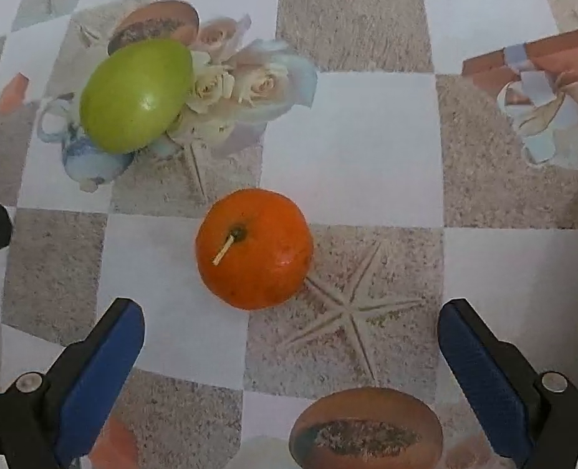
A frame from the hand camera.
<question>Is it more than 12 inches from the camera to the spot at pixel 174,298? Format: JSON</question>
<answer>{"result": false}</answer>
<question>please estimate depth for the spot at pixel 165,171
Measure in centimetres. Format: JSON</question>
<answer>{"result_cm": 15.0}</answer>
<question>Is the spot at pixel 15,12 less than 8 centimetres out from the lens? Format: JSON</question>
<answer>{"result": false}</answer>
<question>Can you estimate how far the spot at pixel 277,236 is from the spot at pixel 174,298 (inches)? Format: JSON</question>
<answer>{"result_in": 2.2}</answer>
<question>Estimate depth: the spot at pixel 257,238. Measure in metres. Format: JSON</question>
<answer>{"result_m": 0.108}</answer>
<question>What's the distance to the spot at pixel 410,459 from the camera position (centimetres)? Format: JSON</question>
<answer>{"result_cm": 11.4}</answer>
